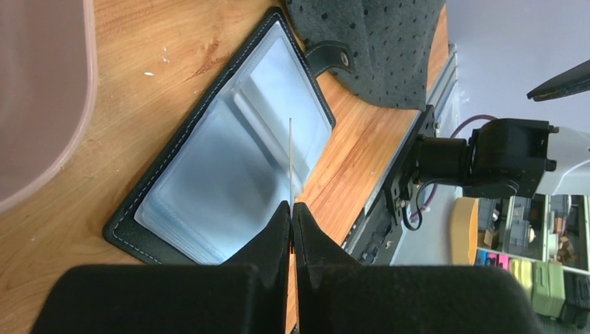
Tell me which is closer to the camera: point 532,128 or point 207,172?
point 207,172

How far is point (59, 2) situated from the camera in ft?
0.286

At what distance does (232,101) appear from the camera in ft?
0.574

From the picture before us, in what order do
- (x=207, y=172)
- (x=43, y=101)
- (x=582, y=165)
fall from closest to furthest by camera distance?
(x=43, y=101)
(x=207, y=172)
(x=582, y=165)

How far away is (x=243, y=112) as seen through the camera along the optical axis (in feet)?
0.591

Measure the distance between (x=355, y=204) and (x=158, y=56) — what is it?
236mm

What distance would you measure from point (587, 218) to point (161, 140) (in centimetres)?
491.4

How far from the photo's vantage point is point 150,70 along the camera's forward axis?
0.145 meters

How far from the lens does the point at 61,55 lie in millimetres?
90

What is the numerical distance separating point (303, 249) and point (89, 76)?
0.072 m

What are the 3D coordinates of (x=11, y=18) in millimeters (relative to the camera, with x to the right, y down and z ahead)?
(-90, -47, 105)

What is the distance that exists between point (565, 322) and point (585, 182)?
4089 mm

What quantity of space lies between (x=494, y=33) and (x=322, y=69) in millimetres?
521

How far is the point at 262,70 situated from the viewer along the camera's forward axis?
0.189m

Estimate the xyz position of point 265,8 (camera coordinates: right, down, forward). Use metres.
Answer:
(-0.018, -0.095, 0.200)

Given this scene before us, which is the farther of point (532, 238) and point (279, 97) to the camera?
point (532, 238)

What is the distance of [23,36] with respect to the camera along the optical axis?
0.108 meters

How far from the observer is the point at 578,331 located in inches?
126.18

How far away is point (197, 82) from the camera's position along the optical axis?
16.5cm

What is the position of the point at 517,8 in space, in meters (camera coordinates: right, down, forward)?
(0.375, -0.269, 0.557)

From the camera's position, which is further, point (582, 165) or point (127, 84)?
point (582, 165)

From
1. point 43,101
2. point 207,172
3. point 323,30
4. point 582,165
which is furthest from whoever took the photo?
point 582,165

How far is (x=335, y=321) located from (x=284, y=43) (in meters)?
0.191
